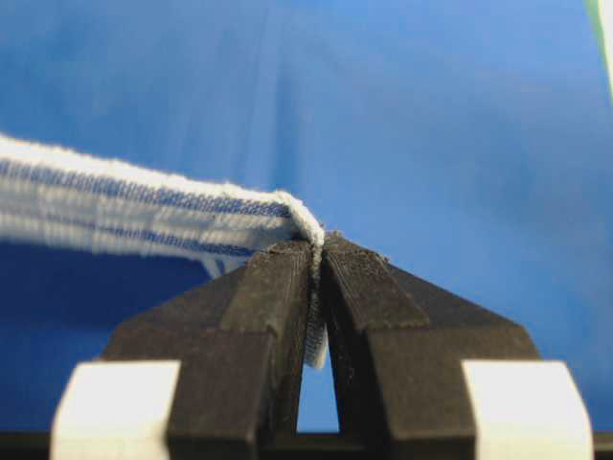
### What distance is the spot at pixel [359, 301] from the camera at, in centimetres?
9.4 centimetres

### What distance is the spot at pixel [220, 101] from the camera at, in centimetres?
31.9 centimetres

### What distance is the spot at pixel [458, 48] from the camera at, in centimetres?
41.0 centimetres

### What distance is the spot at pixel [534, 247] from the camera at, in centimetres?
35.1 centimetres

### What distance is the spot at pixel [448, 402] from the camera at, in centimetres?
6.5 centimetres

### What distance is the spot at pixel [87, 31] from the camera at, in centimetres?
31.1 centimetres

